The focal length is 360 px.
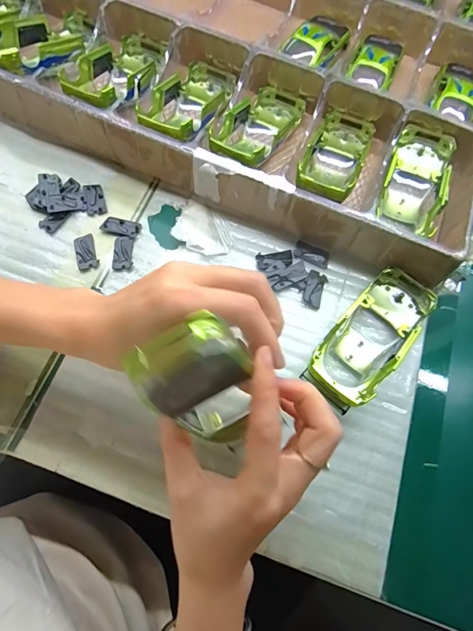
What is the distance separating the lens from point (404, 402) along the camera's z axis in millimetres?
293

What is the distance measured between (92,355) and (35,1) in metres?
0.435

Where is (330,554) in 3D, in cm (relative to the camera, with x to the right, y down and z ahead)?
(6.6, 16.8, 25.4)

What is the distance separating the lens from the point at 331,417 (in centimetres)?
19.3

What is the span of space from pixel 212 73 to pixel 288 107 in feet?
0.303

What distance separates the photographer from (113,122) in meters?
0.314

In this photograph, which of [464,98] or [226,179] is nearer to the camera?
[226,179]

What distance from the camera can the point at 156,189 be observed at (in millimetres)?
352

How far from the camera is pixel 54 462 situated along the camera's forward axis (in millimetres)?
263

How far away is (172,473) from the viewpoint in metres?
0.194

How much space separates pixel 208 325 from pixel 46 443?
0.192 m

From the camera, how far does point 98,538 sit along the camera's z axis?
363mm

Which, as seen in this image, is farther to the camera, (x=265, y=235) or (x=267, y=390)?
(x=265, y=235)

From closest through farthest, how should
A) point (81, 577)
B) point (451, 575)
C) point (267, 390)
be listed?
point (267, 390), point (451, 575), point (81, 577)

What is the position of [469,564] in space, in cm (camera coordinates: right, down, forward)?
(16.3, 17.4, 25.2)

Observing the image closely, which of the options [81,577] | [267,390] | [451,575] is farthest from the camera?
[81,577]

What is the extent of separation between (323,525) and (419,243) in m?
0.227

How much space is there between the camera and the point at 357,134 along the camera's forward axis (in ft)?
1.240

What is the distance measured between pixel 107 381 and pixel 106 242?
128 mm

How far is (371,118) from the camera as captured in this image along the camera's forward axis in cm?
37.1

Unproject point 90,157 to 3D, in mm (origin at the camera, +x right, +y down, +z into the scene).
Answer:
(-144, -156, 356)

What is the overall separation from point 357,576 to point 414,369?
0.159 meters

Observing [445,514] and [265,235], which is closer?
[445,514]
